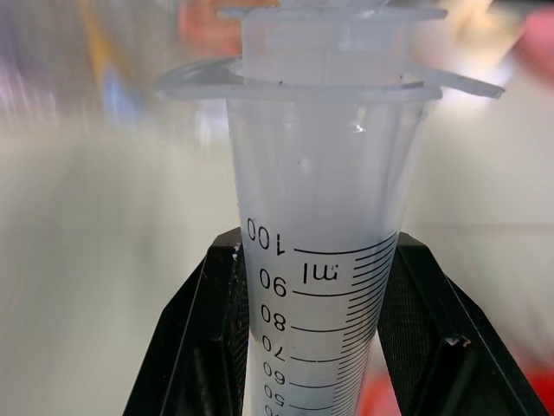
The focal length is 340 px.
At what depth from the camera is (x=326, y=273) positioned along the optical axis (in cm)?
6.5

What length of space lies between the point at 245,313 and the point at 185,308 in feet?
0.07

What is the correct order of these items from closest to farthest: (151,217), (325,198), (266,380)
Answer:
(325,198) < (266,380) < (151,217)

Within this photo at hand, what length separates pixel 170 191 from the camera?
31.1cm

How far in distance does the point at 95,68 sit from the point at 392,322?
0.38 metres

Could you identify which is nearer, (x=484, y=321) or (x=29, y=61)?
(x=484, y=321)

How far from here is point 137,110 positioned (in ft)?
1.11

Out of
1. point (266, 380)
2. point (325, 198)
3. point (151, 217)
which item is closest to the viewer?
point (325, 198)

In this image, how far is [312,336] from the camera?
75 millimetres

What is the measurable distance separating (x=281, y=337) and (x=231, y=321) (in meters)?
0.02

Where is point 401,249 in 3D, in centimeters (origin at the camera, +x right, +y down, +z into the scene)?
(2.7, 0.9, 7.4)

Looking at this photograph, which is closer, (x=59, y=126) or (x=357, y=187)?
(x=357, y=187)

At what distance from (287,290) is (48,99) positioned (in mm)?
366

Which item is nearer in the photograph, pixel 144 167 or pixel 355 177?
pixel 355 177

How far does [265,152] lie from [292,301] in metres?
0.03

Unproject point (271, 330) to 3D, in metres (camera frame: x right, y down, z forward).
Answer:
(-0.001, 0.028, 0.079)

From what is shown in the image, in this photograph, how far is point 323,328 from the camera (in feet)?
0.24

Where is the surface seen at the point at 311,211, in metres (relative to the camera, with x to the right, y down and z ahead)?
(0.006, 0.000, 0.061)

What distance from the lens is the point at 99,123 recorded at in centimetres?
33.0

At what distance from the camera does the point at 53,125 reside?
323 millimetres

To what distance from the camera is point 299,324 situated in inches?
2.89

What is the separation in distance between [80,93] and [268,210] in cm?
35.2

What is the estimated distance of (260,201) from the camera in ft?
0.21
